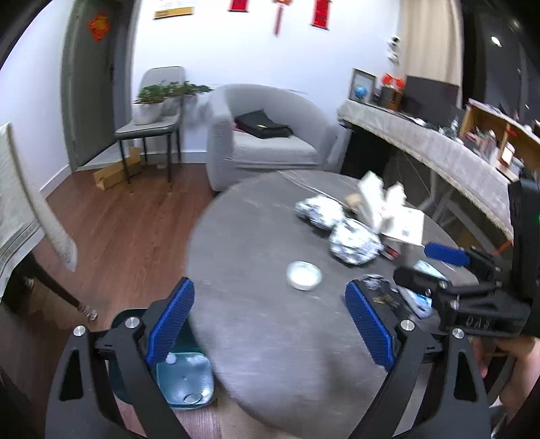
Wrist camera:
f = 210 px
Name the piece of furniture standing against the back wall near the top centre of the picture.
It is a grey armchair with a dark item lying on it.

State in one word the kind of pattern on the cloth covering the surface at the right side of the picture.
Floral

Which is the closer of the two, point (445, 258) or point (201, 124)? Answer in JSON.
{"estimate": "point (445, 258)"}

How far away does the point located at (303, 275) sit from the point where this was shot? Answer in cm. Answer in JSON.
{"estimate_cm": 20.3}

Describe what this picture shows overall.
A gripper with blue and black fingers reaches over a grey round table holding several small items, in a room with a wooden floor, an armchair and a potted plant.

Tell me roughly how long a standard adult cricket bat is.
A standard adult cricket bat is a little under one metre long.

